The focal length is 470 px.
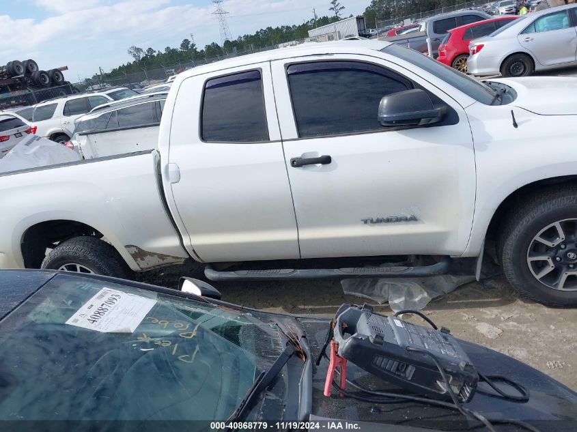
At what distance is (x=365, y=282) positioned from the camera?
3797 mm

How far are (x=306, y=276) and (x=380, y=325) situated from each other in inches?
67.3

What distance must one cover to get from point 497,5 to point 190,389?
142 ft

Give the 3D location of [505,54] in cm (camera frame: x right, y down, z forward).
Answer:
(505, -375, 1084)

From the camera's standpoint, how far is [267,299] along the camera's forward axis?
4039mm

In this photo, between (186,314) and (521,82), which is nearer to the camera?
(186,314)

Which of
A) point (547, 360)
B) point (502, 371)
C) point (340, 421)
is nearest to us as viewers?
point (340, 421)

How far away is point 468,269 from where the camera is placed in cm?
371

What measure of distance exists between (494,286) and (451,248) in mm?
751

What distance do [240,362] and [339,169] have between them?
5.59 feet

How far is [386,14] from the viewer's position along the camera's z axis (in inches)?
2879

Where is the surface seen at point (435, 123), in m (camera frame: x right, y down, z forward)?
(0.93, -0.59, 2.96)

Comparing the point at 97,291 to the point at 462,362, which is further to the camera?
the point at 97,291

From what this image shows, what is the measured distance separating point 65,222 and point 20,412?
9.72 feet

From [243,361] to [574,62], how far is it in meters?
11.7

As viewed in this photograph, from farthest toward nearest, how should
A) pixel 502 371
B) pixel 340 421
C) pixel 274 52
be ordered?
pixel 274 52 > pixel 502 371 > pixel 340 421

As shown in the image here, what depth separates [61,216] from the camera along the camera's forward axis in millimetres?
3670

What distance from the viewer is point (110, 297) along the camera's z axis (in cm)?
189

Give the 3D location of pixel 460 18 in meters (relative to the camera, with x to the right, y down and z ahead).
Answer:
(5.97, -6.87, 16.17)

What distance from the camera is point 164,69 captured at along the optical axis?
3197cm

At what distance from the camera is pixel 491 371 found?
5.87 feet

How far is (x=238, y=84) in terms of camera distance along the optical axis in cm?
340

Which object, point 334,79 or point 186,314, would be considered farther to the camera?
point 334,79
